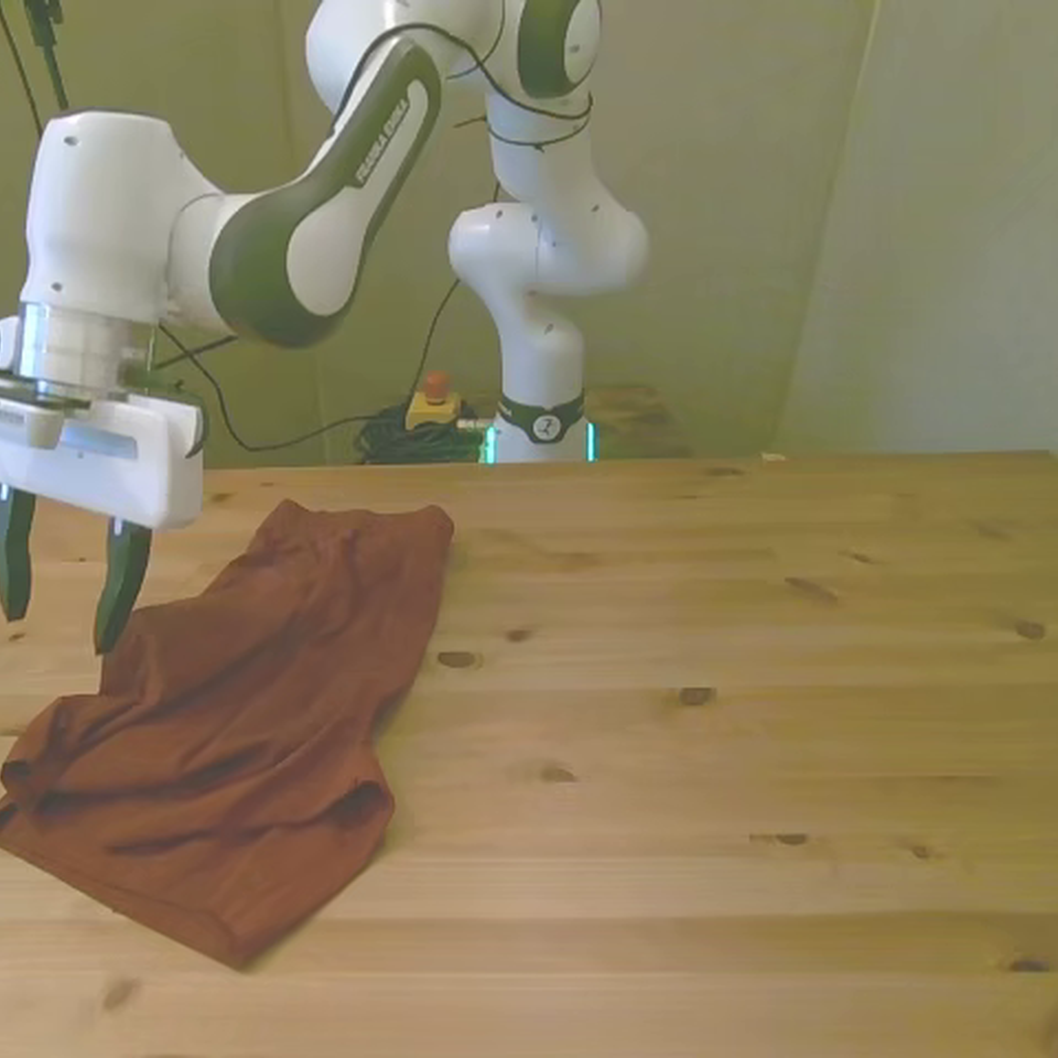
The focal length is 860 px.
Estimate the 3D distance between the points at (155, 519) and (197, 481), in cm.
3.8
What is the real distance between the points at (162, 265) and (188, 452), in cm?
13.0
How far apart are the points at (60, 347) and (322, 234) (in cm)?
17.9
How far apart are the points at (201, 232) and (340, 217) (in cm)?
9.1
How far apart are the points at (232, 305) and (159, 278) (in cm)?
6.9
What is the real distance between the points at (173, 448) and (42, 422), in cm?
11.2
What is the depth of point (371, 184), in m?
0.59
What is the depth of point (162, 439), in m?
0.54
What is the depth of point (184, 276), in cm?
57.7
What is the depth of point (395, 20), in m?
0.63
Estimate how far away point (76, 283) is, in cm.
53.4
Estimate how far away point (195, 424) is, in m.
0.54
